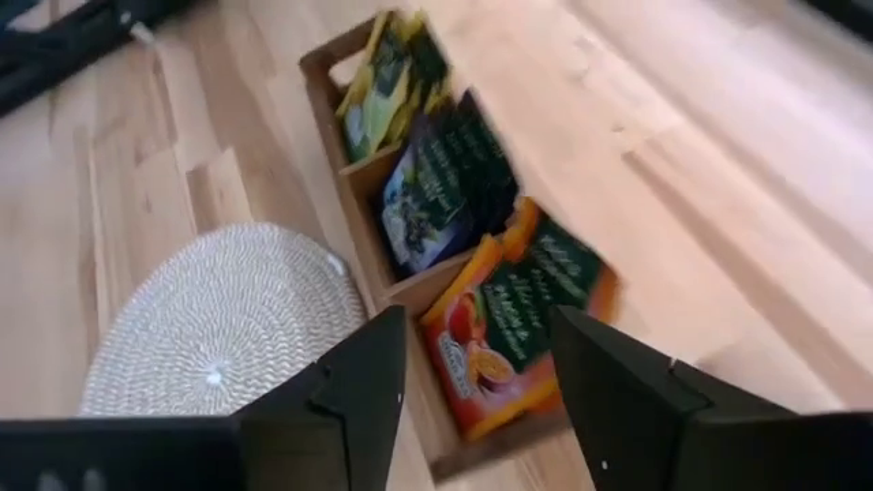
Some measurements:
how much to move the arm left or right and up or down so it lines up with the wooden tray at (453, 456)
(in millimetres) Tell me briefly. Answer: 7 mm left and 66 mm down, roughly.
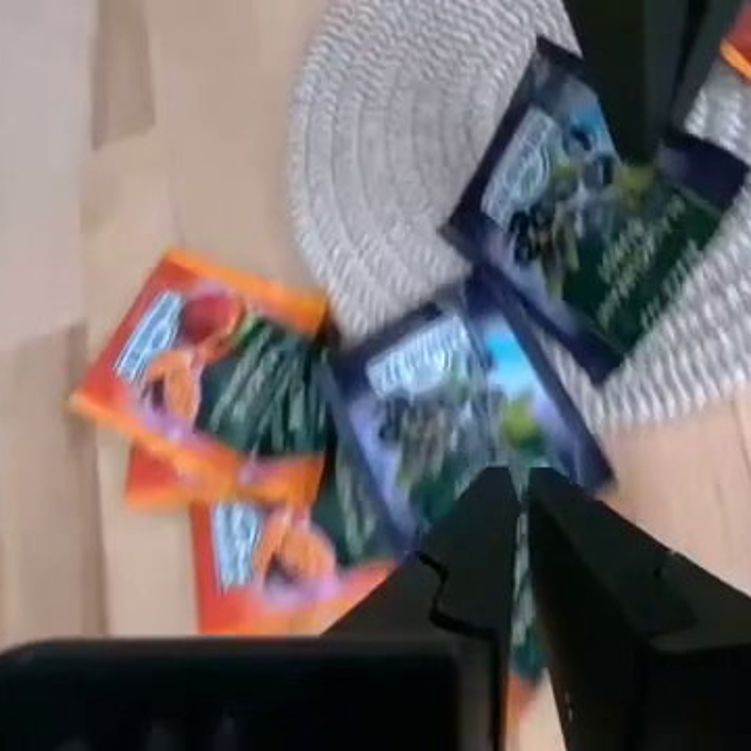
how much to move the arm left or right and up or down so it lines up with the dark sachet at (589, 228)
(in millimetres) Tell me briefly. Answer: 26 mm right and 27 mm up, roughly.
